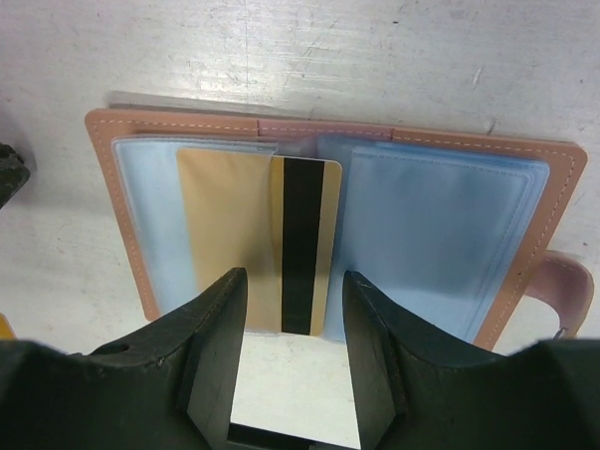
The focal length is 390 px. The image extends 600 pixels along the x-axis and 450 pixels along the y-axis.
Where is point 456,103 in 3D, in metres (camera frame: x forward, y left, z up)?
(0.116, -0.047, 0.036)

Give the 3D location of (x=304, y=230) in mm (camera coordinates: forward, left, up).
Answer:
(142, -2, -2)

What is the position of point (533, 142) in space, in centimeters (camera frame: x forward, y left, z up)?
(11.8, -7.1, 2.5)

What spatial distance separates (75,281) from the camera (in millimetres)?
197

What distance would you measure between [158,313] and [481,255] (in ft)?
0.489

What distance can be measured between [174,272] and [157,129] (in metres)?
0.063

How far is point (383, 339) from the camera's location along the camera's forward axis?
8.0 centimetres

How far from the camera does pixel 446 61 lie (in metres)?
0.110

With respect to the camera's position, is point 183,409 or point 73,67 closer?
point 183,409

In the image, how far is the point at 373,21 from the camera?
10.7 cm

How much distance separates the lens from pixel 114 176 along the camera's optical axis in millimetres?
150

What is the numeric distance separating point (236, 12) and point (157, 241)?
92mm

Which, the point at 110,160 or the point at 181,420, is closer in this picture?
the point at 181,420

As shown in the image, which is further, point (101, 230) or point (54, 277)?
point (54, 277)

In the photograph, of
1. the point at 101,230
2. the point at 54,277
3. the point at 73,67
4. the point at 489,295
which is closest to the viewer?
the point at 73,67

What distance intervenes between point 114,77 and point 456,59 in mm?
107

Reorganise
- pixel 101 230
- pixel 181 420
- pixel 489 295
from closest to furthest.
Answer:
pixel 181 420, pixel 489 295, pixel 101 230

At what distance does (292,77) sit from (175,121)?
0.043 meters

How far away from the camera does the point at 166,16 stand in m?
0.115

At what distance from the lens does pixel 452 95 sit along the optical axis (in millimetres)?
115

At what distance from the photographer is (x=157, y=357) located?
0.064m

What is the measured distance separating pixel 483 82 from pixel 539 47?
0.016m

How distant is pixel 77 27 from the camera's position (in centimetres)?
12.1
